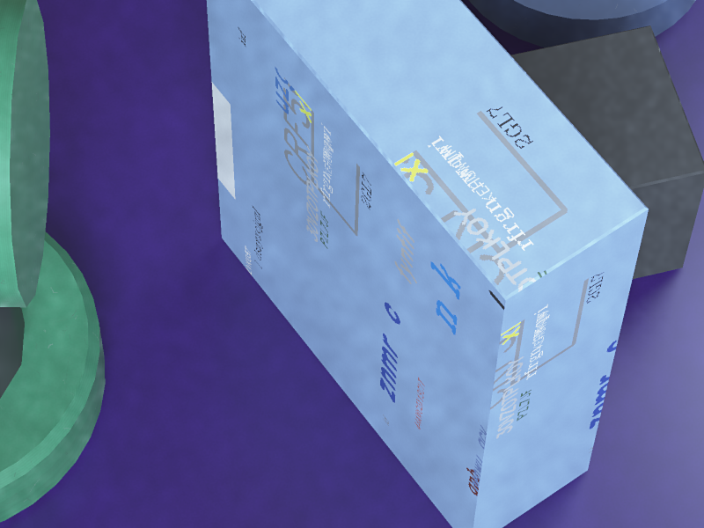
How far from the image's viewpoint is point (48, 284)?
930 millimetres

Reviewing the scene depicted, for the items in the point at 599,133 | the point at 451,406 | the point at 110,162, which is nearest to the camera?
the point at 451,406

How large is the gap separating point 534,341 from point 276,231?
15.4 centimetres

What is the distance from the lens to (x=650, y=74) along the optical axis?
93.4 centimetres

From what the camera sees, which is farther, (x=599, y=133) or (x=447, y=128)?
(x=599, y=133)

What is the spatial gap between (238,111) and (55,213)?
14.0 cm

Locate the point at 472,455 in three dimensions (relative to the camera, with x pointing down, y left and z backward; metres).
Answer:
(0.067, -0.042, -0.854)

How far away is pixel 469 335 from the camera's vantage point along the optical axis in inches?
31.17

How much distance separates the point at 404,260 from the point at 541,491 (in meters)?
0.149

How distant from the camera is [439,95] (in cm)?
78.3

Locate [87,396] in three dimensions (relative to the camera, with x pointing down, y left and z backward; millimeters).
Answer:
(49, 98, -911)

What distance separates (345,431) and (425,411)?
74 mm

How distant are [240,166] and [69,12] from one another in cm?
16.5

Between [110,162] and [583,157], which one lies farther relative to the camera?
[110,162]

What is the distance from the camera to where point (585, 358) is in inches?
32.82

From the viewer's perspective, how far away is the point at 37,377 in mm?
910

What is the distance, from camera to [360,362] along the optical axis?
90.9 cm

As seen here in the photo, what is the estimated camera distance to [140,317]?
96.3 cm

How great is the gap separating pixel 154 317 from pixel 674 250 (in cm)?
20.6

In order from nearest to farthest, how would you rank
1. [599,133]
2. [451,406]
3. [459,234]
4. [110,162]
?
[459,234] → [451,406] → [599,133] → [110,162]

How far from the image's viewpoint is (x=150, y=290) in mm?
969

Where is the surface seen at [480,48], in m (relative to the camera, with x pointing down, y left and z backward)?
(-0.070, -0.041, -0.792)
